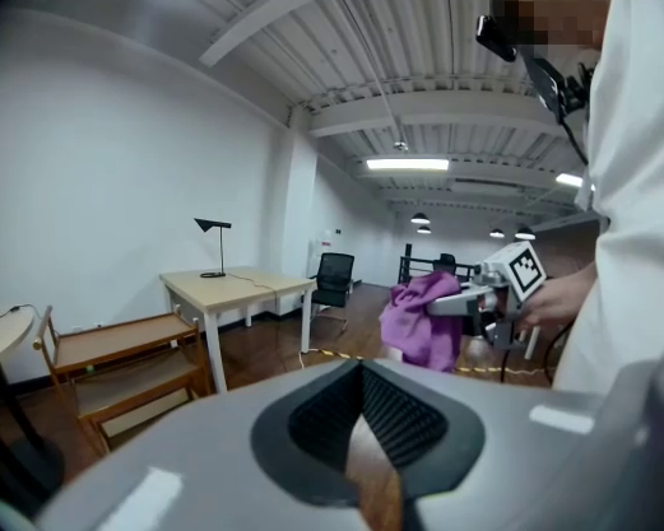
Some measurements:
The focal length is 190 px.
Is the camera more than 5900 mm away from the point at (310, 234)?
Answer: no
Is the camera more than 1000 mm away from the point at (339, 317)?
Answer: yes
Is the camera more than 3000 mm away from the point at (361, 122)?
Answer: no
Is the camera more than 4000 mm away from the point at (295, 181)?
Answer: no
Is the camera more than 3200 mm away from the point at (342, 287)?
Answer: no
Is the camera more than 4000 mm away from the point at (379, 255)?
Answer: yes
